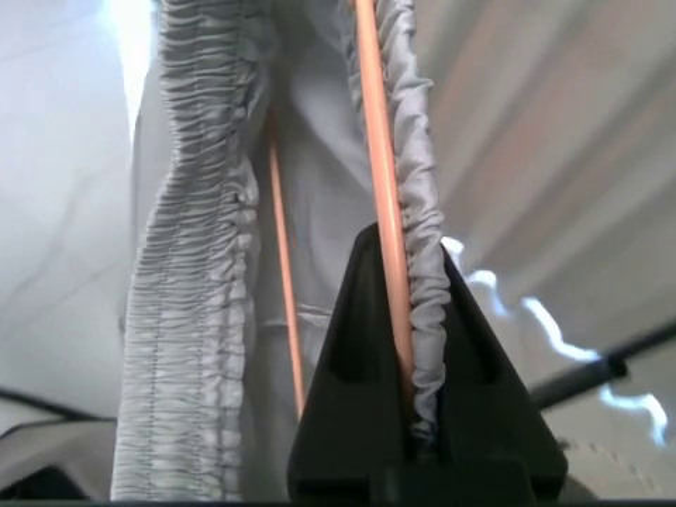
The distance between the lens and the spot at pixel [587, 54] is 91.2 cm.
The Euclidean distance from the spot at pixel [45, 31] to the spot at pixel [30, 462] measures 143.8 cm.
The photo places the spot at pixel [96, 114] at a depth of 142.4 cm.
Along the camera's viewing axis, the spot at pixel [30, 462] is 72.5 cm out.
